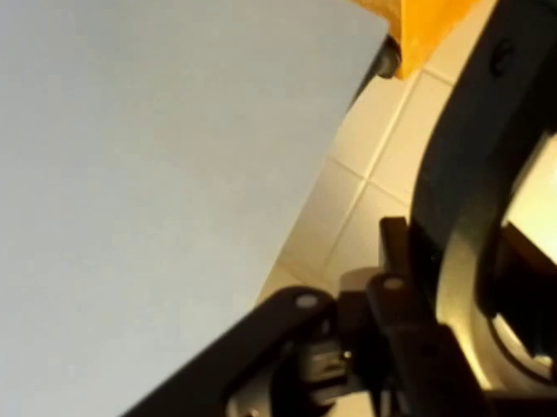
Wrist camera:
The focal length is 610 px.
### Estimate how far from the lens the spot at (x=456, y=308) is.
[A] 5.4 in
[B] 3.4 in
A

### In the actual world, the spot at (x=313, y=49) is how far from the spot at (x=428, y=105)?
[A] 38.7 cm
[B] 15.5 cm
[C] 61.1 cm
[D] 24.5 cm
A

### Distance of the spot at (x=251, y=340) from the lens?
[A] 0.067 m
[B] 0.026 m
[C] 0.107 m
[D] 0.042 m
C

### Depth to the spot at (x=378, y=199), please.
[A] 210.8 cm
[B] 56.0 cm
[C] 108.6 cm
B

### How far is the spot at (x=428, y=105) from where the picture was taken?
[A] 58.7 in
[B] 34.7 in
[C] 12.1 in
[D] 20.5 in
D

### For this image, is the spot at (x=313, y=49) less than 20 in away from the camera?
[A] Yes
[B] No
A

